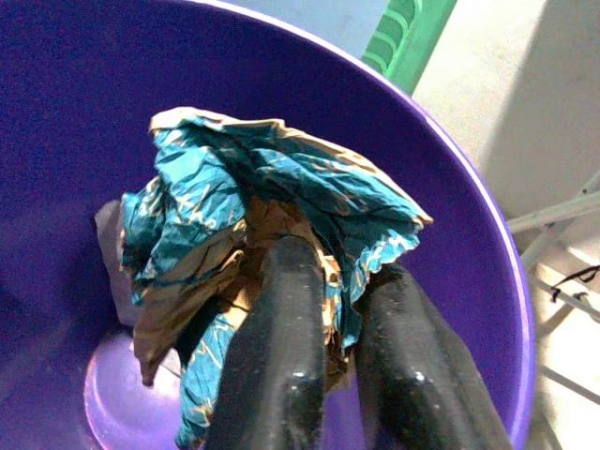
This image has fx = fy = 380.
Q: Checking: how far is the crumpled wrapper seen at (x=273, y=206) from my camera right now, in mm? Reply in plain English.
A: Along the camera's viewing axis, the crumpled wrapper seen at (x=273, y=206) is 116 mm out.
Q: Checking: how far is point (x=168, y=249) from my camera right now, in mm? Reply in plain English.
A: Along the camera's viewing axis, point (x=168, y=249) is 104 mm out.
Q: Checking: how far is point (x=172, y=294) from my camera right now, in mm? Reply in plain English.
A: Along the camera's viewing axis, point (x=172, y=294) is 120 mm out.
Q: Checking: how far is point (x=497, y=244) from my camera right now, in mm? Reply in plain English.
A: Along the camera's viewing axis, point (x=497, y=244) is 181 mm out.
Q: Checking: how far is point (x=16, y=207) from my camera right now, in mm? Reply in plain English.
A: Along the camera's viewing axis, point (x=16, y=207) is 233 mm out.
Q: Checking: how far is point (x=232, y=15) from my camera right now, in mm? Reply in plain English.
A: Along the camera's viewing axis, point (x=232, y=15) is 225 mm out.
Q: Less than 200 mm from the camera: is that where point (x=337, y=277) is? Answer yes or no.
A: yes
